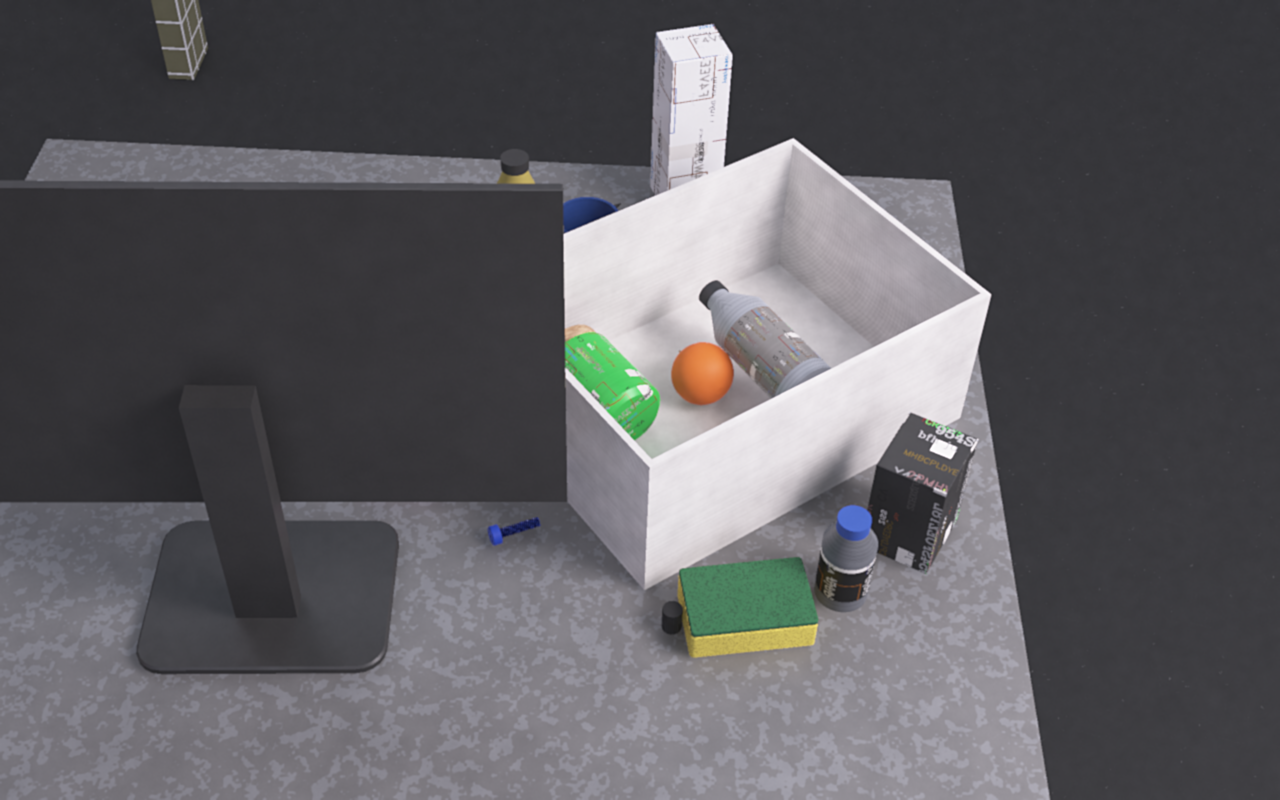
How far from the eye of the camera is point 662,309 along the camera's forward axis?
167.4 cm

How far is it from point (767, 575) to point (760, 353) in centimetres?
24.4

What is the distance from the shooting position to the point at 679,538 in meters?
1.403

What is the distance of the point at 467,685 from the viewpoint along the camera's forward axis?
134.5 cm

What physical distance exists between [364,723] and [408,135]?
6.218ft

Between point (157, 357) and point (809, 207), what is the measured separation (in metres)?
0.748

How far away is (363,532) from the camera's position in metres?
1.450

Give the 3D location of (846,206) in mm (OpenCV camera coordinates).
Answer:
(215, -201, 1595)

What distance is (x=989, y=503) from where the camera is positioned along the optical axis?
1.508 meters

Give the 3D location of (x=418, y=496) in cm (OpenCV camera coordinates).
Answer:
(-18.8, 8.2, 130.5)

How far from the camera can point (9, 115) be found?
9.953 ft

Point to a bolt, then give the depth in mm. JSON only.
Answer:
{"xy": [510, 530], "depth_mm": 1452}

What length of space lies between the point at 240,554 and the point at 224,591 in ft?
0.331

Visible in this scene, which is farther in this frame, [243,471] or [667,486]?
[667,486]

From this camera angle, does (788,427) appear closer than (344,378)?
No

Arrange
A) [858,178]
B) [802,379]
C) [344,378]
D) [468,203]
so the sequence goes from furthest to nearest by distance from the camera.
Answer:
[858,178] > [802,379] > [344,378] > [468,203]

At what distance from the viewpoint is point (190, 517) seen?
1470 millimetres

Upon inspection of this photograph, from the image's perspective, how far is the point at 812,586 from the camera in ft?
4.693

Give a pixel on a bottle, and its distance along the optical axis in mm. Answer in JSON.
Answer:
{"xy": [846, 561], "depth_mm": 1359}
